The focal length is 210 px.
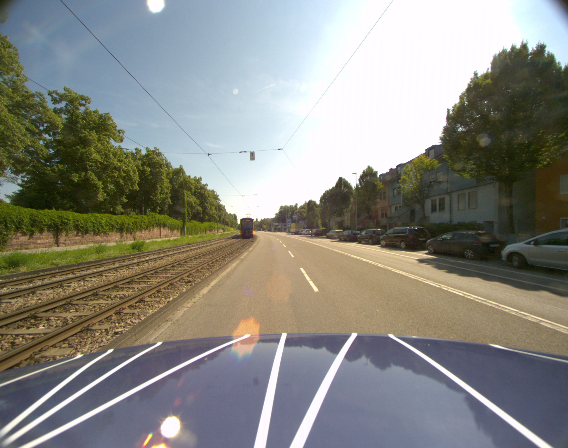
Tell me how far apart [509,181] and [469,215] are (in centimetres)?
643

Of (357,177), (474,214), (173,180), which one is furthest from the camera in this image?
(173,180)

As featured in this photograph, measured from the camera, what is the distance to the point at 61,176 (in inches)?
728

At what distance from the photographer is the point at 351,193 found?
4103 centimetres

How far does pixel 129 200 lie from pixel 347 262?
1547 inches

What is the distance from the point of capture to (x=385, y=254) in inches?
523

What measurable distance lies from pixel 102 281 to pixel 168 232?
29.3 metres

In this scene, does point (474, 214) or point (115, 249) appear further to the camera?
point (474, 214)

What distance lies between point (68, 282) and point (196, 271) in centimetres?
354

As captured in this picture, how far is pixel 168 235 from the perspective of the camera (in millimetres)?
32648

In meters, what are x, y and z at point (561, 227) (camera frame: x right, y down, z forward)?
(17.66, 0.23, 13.16)

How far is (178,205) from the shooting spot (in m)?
46.5

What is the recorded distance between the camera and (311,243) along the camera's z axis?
22.8 meters

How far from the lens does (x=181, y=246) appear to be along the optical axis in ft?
61.8

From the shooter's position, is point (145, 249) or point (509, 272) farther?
point (145, 249)

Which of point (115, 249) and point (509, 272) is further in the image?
point (115, 249)

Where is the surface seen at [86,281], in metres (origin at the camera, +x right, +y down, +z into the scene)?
(-6.38, 1.86, 6.67)

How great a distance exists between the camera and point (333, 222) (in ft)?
194

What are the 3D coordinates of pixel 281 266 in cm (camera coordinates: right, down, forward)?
(-11, 189, 911)

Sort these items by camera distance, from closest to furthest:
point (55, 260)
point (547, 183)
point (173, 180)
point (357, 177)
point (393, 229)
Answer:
point (55, 260) → point (547, 183) → point (393, 229) → point (357, 177) → point (173, 180)

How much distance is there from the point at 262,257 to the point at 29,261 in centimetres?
1028

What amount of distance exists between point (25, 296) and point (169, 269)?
13.0 ft

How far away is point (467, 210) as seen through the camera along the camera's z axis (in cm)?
1893
